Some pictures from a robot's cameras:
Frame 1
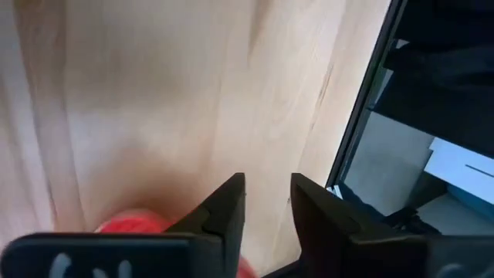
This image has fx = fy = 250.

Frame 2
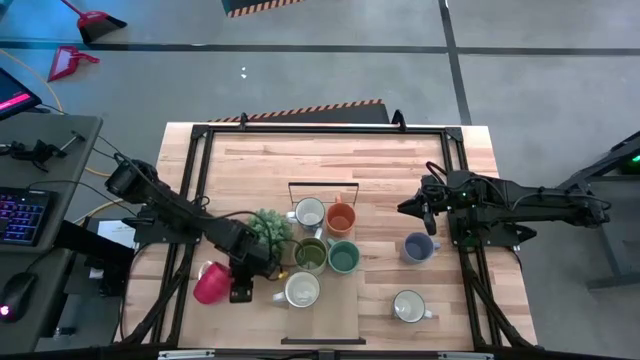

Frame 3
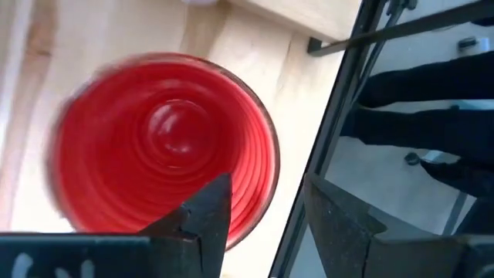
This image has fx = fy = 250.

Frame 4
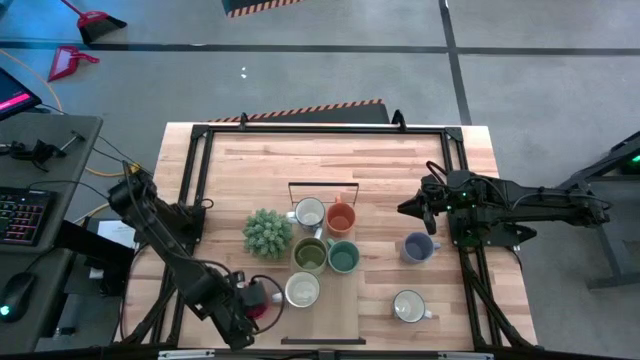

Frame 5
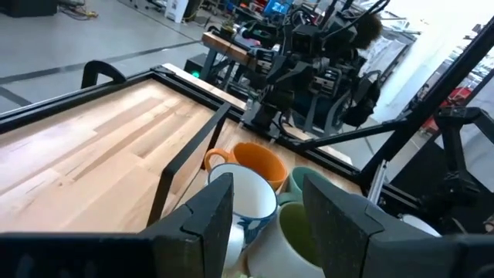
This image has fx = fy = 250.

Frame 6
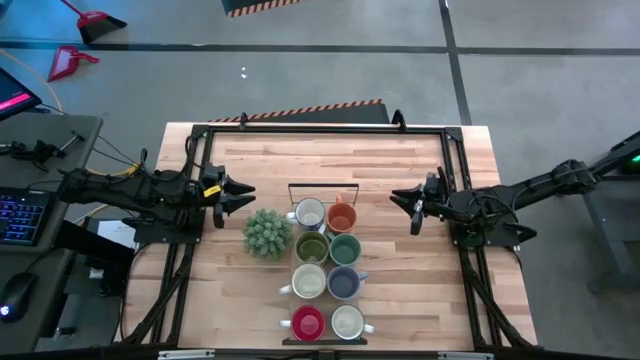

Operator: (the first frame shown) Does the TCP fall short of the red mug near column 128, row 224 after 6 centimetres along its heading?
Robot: no
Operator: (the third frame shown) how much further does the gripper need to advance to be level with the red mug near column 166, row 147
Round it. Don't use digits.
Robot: seven centimetres
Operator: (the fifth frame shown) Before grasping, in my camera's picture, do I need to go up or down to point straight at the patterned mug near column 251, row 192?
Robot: down
